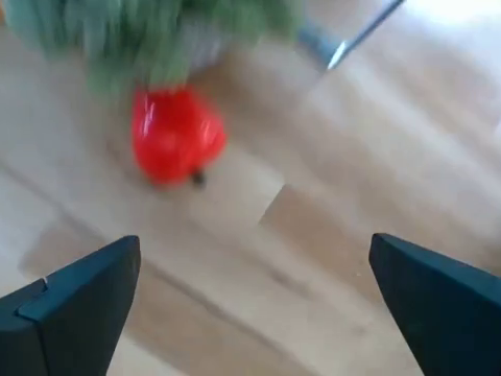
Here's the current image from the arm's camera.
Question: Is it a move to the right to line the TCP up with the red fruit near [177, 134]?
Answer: no

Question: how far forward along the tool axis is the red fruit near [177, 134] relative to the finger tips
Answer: 9.3cm

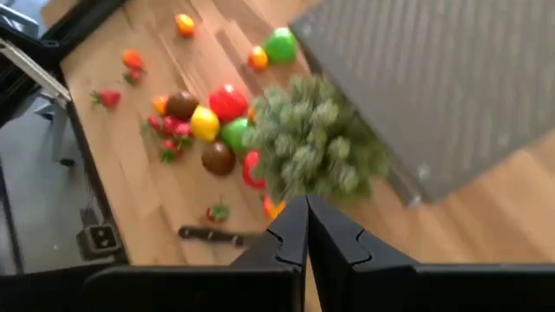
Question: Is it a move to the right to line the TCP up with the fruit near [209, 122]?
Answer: no

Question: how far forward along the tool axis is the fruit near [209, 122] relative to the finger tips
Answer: 31.3cm

